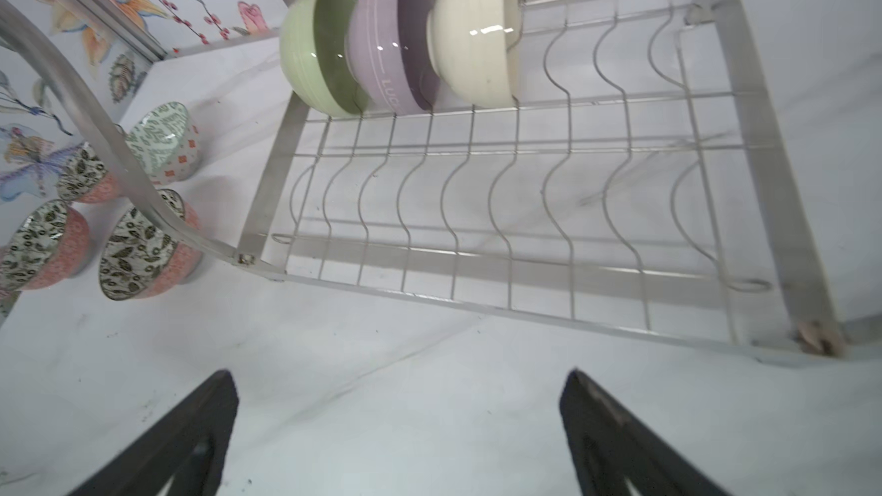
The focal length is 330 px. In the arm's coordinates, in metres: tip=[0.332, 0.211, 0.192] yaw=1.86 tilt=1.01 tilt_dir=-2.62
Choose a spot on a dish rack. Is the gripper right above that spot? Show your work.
Dish rack: pixel (542, 237)
Going straight down, the gripper lands at: (479, 390)
Offset right in the image: about 0.064 m
Offset up in the image: about 0.102 m
Image right, in the arm's axes = (cos(yaw), sin(yaw)) = (cos(1.86), sin(1.86)) = (-0.285, 0.958)
Image up, in the arm's axes = (-sin(yaw), cos(yaw)) = (-0.958, -0.285)
Move = offset right * image right + offset up * image up = 0.064 * (-0.285, 0.958) + 0.102 * (-0.958, -0.285) = (-0.116, 0.032) m
Goal = tip + move = (0.332, 0.211) + (-0.116, 0.032) = (0.216, 0.243) m
Distance to move = sqrt((-0.116)^2 + 0.032^2) = 0.120 m
Lined up (within 0.02 m)? 0.120 >= 0.02, so no
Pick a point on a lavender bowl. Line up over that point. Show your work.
Lavender bowl: pixel (385, 45)
Going straight down, the gripper lands at: (479, 390)
Offset right in the image: about -0.024 m
Offset up in the image: about 0.211 m
Image right, in the arm's axes = (cos(yaw), sin(yaw)) = (cos(1.86), sin(1.86)) = (-0.285, 0.958)
Image up, in the arm's axes = (-sin(yaw), cos(yaw)) = (-0.958, -0.285)
Move = offset right * image right + offset up * image up = -0.024 * (-0.285, 0.958) + 0.211 * (-0.958, -0.285) = (-0.195, -0.083) m
Goal = tip + move = (0.332, 0.211) + (-0.195, -0.083) = (0.137, 0.128) m
Distance to move = sqrt((-0.195)^2 + (-0.083)^2) = 0.212 m
Lined up before moving (within 0.02 m)? 0.212 >= 0.02, so no
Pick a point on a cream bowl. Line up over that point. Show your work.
Cream bowl: pixel (475, 13)
Going straight down, the gripper lands at: (479, 390)
Offset right in the image: about 0.042 m
Offset up in the image: about 0.204 m
Image right, in the arm's axes = (cos(yaw), sin(yaw)) = (cos(1.86), sin(1.86)) = (-0.285, 0.958)
Image up, in the arm's axes = (-sin(yaw), cos(yaw)) = (-0.958, -0.285)
Move = offset right * image right + offset up * image up = 0.042 * (-0.285, 0.958) + 0.204 * (-0.958, -0.285) = (-0.207, -0.018) m
Goal = tip + move = (0.332, 0.211) + (-0.207, -0.018) = (0.125, 0.193) m
Distance to move = sqrt((-0.207)^2 + (-0.018)^2) = 0.208 m
Lined up before moving (within 0.02 m)? 0.208 >= 0.02, so no
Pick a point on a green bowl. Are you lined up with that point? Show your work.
Green bowl: pixel (323, 82)
Going straight down, the gripper lands at: (479, 390)
Offset right in the image: about -0.089 m
Offset up in the image: about 0.217 m
Image right, in the arm's axes = (cos(yaw), sin(yaw)) = (cos(1.86), sin(1.86)) = (-0.285, 0.958)
Image up, in the arm's axes = (-sin(yaw), cos(yaw)) = (-0.958, -0.285)
Move = offset right * image right + offset up * image up = -0.089 * (-0.285, 0.958) + 0.217 * (-0.958, -0.285) = (-0.183, -0.147) m
Goal = tip + move = (0.332, 0.211) + (-0.183, -0.147) = (0.149, 0.064) m
Distance to move = sqrt((-0.183)^2 + (-0.147)^2) = 0.235 m
Lined up (within 0.02 m)? 0.235 >= 0.02, so no
